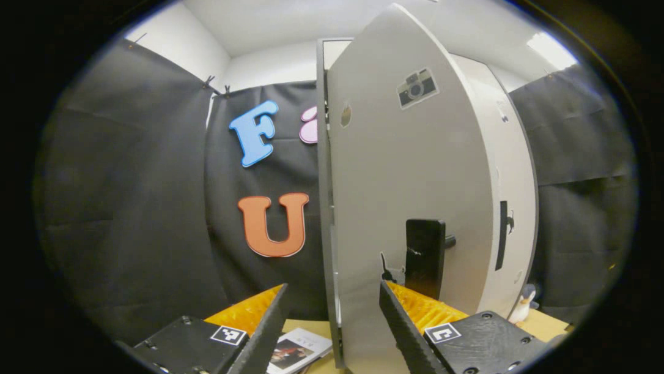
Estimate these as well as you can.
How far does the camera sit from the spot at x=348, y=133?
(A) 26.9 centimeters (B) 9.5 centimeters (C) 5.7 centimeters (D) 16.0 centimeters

A

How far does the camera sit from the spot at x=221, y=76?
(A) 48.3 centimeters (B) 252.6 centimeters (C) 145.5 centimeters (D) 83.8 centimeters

D

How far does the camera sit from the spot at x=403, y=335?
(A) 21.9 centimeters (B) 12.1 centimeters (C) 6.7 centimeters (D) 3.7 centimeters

C

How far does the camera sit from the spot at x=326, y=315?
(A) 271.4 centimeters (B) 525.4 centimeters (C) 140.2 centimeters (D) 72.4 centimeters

D

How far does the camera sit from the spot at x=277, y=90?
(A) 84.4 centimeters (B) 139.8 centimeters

A

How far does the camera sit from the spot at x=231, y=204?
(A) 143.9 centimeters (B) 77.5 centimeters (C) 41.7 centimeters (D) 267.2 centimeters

B

